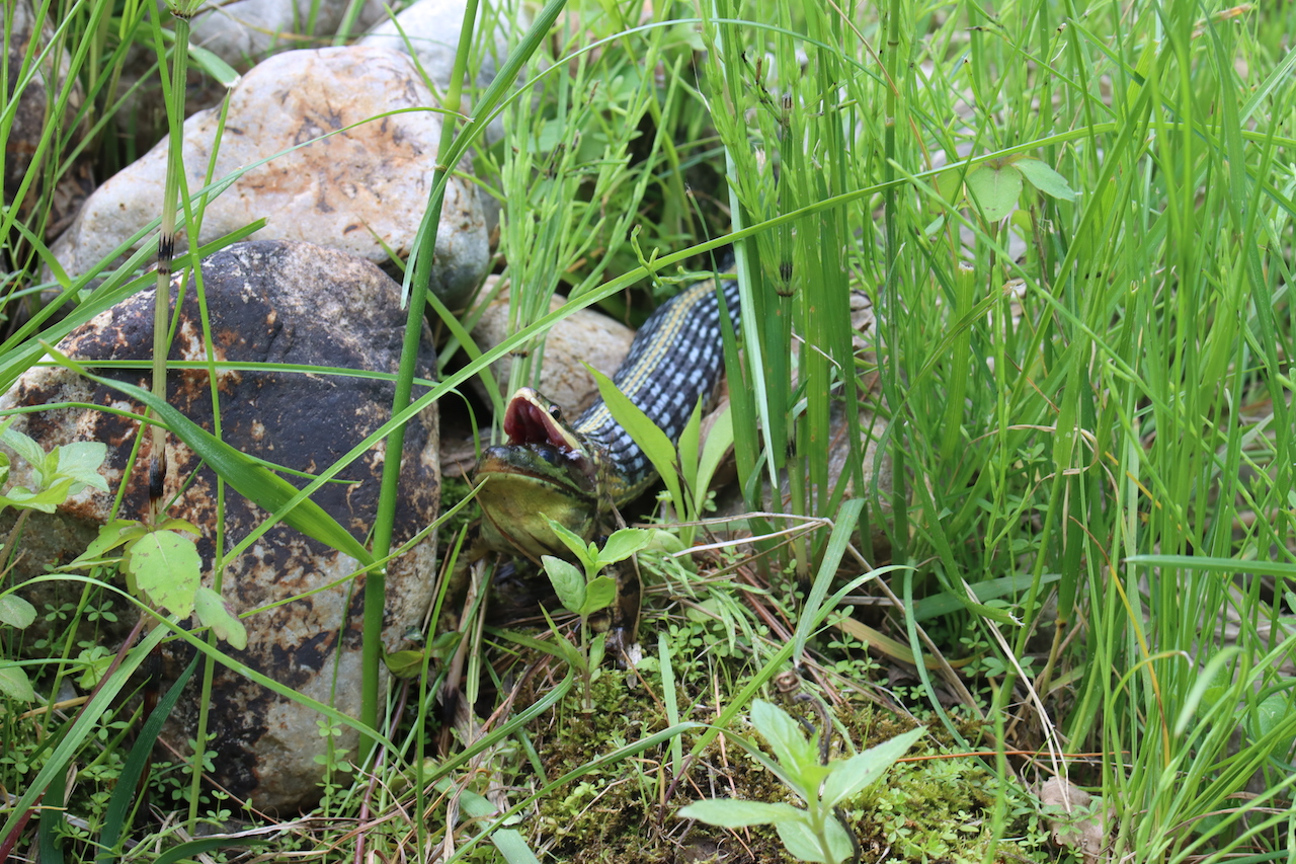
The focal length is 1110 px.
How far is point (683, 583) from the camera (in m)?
0.361
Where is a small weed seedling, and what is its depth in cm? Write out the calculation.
Pixel: (590, 582)
Edges: (586, 706), (596, 545)
Size in the image = √((596 − 586)² + (706 − 545)²) = 161 px
Real size ≈ 4.4 cm
Distance from the camera = focal length × real size / size in the image = 1110 × 4.4 / 161 = 30.3 cm
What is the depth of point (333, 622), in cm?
34.1
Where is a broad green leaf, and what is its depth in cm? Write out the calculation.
Pixel: (240, 470)
Edges: (49, 347), (373, 560)
Size in the image = √((373 − 49)² + (560 − 347)²) = 388 px
Real size ≈ 9.8 cm
Distance from the camera = focal length × real size / size in the image = 1110 × 9.8 / 388 = 28.0 cm
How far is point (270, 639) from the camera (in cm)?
33.6
